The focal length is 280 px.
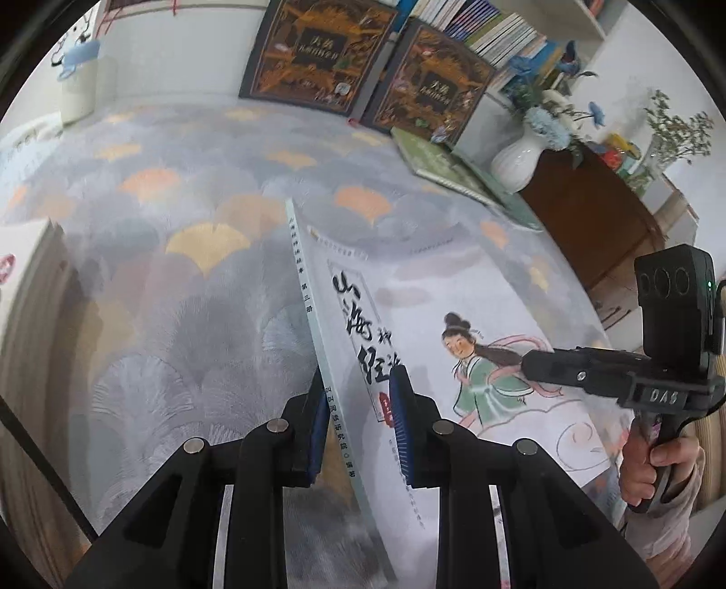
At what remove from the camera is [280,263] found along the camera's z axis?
175 mm

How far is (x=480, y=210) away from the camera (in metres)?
0.369

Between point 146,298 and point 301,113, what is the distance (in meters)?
0.390

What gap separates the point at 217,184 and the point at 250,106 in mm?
251

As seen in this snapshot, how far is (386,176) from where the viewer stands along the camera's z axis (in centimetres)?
31.0

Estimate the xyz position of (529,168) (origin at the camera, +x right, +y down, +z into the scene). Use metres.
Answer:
(0.365, -0.291, 0.472)

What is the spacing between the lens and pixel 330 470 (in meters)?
0.116

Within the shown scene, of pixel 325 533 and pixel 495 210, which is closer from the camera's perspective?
pixel 325 533

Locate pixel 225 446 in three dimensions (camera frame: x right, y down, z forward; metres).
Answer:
(-0.041, 0.044, 0.070)

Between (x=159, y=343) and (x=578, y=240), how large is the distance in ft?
2.372

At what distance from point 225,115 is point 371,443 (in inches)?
16.06

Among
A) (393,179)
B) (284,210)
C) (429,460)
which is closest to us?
(429,460)

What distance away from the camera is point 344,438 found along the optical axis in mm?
101

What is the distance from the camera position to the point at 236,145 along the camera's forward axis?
241mm

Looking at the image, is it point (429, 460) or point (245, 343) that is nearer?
point (429, 460)

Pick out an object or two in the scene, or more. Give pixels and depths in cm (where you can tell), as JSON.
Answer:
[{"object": "white picture book", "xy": [454, 290]}, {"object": "brown cabinet", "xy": [590, 218], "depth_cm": 44.8}, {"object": "patterned carpet", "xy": [182, 272], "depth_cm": 14.1}]

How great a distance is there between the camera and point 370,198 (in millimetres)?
263

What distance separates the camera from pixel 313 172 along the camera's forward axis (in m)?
0.255
